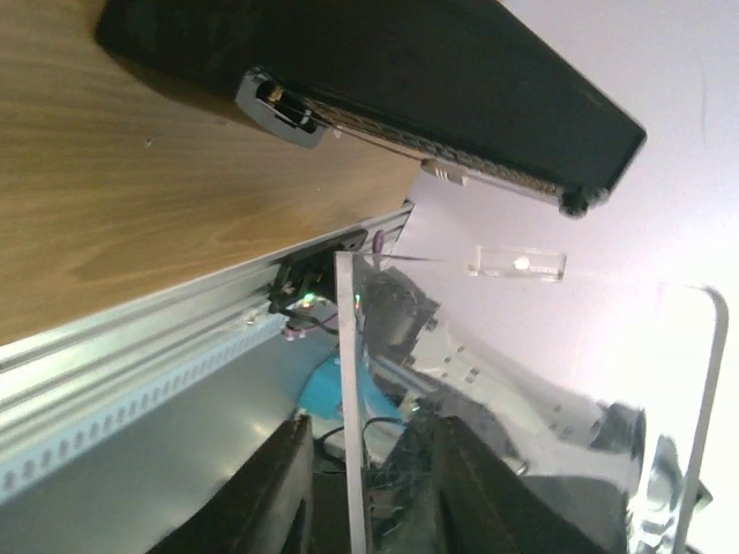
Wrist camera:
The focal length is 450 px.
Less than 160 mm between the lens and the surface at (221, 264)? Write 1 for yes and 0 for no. 0
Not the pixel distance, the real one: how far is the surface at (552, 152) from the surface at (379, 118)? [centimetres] I'd say 6.2 cm.
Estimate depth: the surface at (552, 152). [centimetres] Somewhere near 15.5 cm.
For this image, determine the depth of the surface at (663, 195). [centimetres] About 63.6 cm from the camera.
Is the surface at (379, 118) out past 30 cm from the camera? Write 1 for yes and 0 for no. 0
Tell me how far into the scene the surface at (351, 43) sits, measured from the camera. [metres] About 0.156 m.
